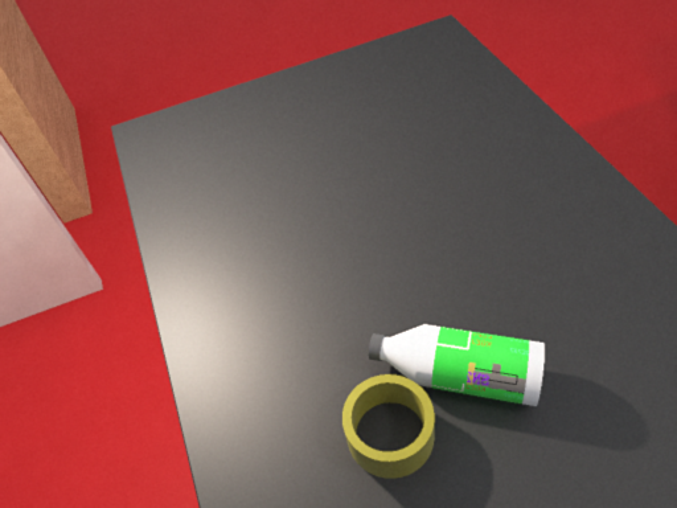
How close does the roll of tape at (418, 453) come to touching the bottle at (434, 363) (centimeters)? 0.7
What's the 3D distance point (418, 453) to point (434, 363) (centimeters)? 9.5
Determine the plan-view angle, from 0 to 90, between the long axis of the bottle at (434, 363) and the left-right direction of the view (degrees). 15
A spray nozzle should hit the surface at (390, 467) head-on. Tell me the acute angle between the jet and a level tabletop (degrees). 1
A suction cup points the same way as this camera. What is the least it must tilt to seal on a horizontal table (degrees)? 40
